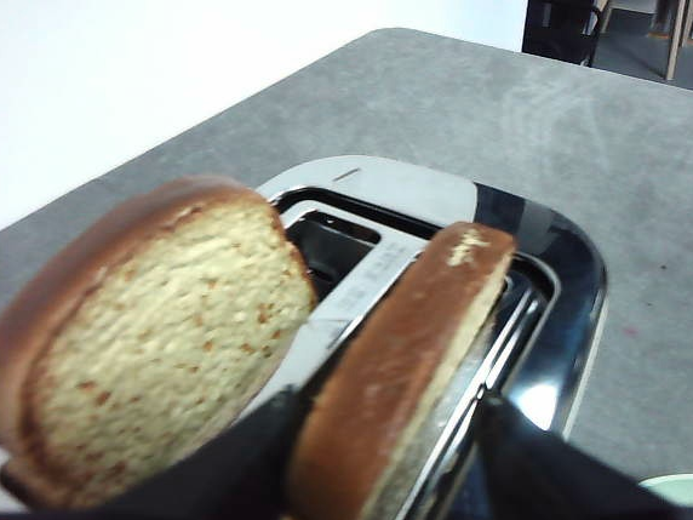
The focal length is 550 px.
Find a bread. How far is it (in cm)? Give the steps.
Pixel: (141, 340)
Edges: (4, 446), (283, 229)
Apparent span = √((283 − 4)² + (446 − 229)²) = 353 px
Real span ≈ 10.1 cm
Distance from the camera = focal length × real span ÷ apparent span = 550 × 10.1 ÷ 353 = 15.7 cm
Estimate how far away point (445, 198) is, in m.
0.241
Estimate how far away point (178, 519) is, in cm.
7.4
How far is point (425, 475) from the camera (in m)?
0.145
